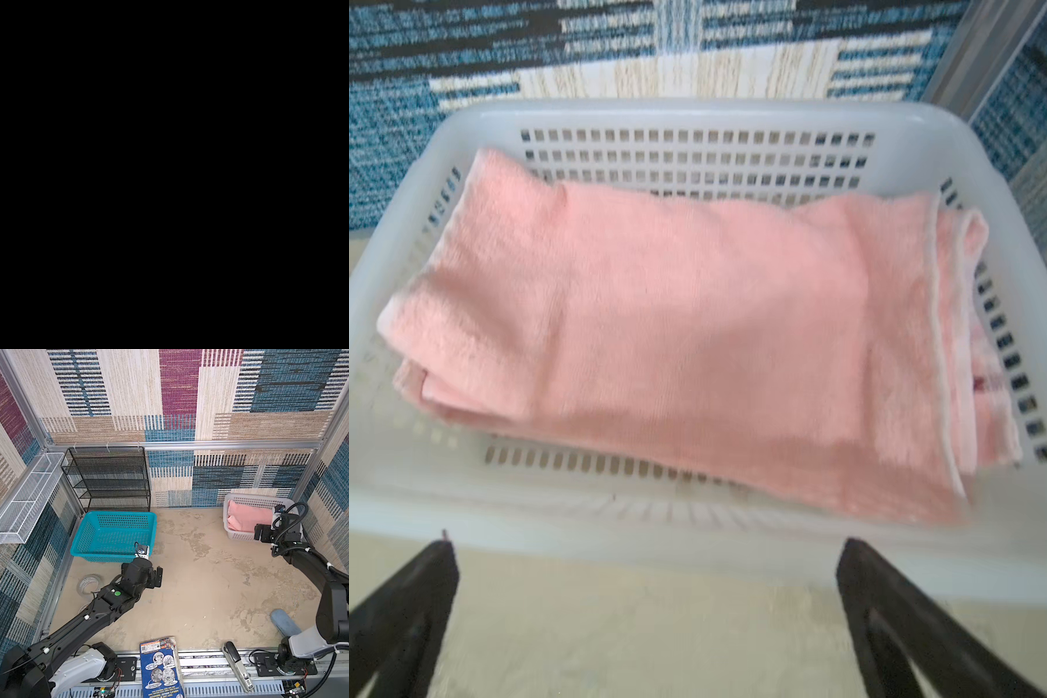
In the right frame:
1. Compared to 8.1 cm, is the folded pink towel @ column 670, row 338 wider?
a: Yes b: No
a
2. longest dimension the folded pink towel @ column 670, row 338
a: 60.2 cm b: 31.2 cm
b
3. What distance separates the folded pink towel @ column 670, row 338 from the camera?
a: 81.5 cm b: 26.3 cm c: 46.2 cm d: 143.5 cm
b
